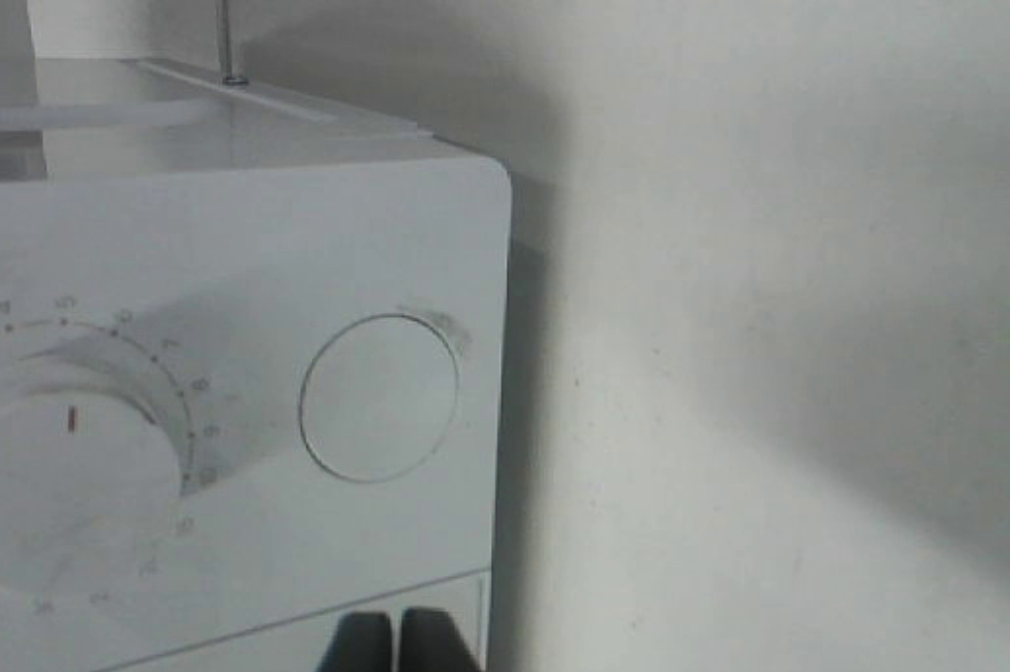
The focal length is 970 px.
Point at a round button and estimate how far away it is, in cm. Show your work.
Pixel: (379, 396)
Opposite edges: (381, 316), (381, 480)
Apparent span = 480 - 316 = 164 px
Real span: about 3.5 cm
Depth = focal length * real span / apparent span = 970 * 3.5 / 164 = 20.7 cm
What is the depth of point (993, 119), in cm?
12.3
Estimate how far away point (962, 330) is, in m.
0.131
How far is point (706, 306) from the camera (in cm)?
17.4
